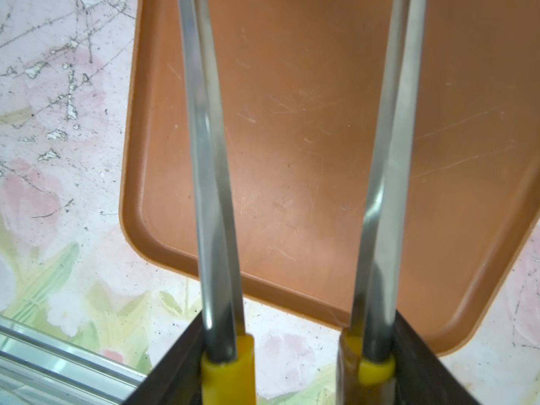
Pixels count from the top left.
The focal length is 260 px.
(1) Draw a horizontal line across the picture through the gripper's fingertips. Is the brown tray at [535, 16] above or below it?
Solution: above
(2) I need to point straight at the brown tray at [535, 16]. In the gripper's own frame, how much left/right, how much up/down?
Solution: right by 13.4 cm, up by 9.6 cm
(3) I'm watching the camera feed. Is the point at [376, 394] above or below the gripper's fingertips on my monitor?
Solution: below
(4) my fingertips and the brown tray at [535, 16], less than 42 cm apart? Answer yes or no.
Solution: yes
